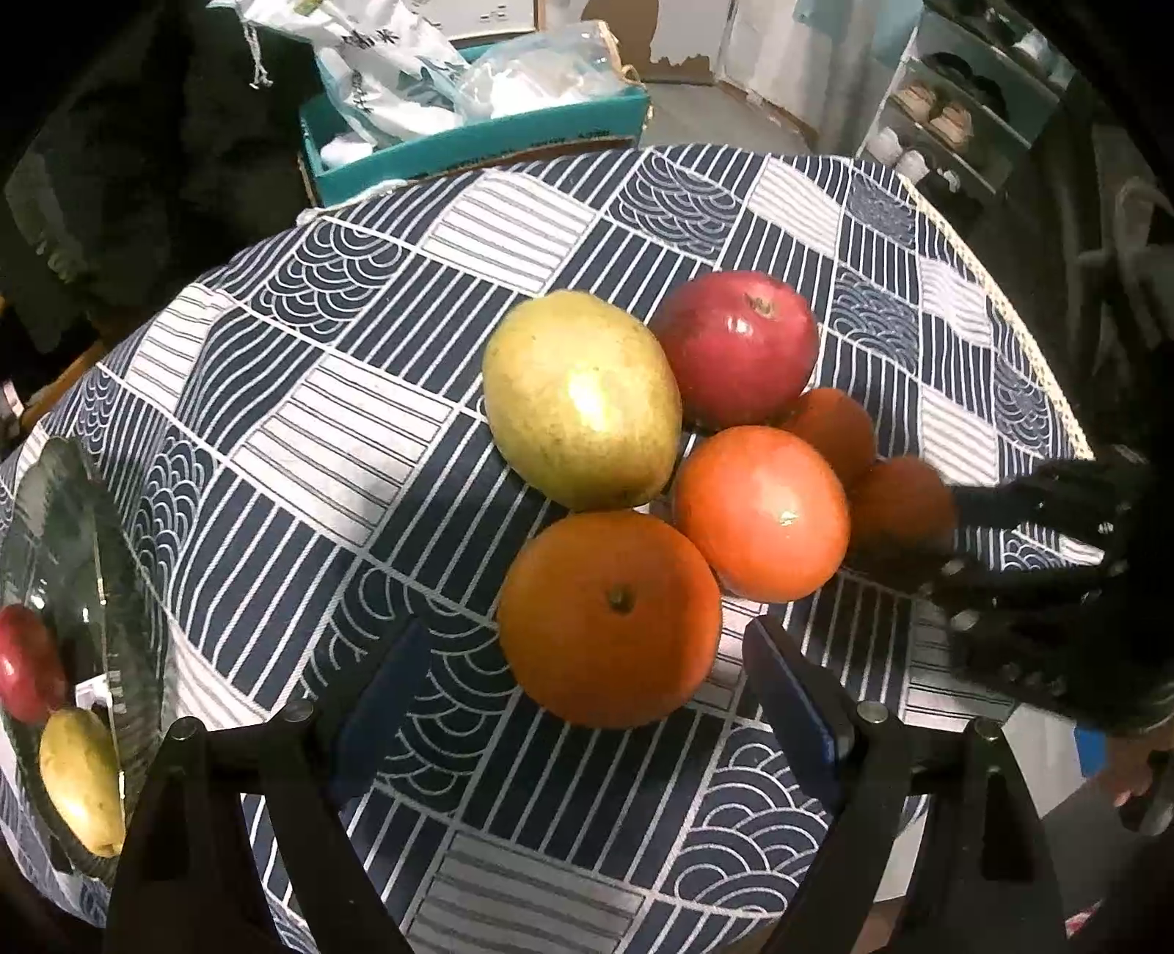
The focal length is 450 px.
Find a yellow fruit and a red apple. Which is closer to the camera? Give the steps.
Yellow fruit: at (580, 389), depth ≈ 12.6 cm
Red apple: at (739, 339), depth ≈ 15.1 cm
Compare the depths: 12.6 < 15.1
Answer: yellow fruit
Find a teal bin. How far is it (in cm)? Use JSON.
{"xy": [613, 120], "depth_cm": 35.0}
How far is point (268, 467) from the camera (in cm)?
15.1
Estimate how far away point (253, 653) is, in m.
0.124
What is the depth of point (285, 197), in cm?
40.5
